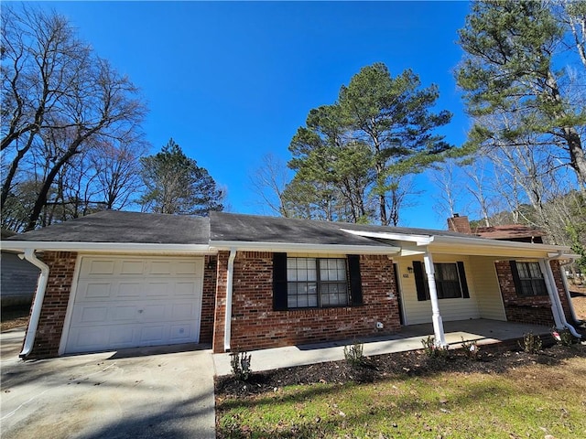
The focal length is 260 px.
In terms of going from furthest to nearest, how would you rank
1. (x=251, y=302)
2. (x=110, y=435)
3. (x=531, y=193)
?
(x=531, y=193)
(x=251, y=302)
(x=110, y=435)

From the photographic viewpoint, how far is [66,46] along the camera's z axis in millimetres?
13461

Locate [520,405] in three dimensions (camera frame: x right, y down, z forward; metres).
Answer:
(3.08, 2.52, 3.47)

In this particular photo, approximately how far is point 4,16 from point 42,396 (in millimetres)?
17166

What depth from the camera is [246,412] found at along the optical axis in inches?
126

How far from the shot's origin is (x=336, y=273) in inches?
260

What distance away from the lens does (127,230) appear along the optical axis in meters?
6.29

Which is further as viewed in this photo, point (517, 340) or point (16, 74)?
point (16, 74)

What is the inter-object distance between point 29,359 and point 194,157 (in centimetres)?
1818

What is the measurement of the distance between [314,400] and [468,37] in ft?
52.2

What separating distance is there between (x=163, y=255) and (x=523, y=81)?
16.1 m

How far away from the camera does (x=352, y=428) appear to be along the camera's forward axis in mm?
2893

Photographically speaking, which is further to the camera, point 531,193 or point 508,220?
point 508,220

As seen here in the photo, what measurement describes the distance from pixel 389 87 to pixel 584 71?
8.39m

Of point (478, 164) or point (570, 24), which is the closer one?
point (570, 24)

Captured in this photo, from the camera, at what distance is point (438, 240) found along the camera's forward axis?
5512 mm

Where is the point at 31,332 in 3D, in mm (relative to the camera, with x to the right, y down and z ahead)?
(-5249, 2271, 5145)

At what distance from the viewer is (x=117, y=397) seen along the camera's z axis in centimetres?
360

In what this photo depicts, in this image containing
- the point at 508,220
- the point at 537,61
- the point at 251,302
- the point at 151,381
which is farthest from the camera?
the point at 508,220

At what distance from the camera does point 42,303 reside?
5.30m

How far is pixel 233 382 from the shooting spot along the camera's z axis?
3.88 m

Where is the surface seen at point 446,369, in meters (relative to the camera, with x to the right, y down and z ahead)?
(2.76, 2.71, 4.61)

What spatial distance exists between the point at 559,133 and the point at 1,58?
25.5m
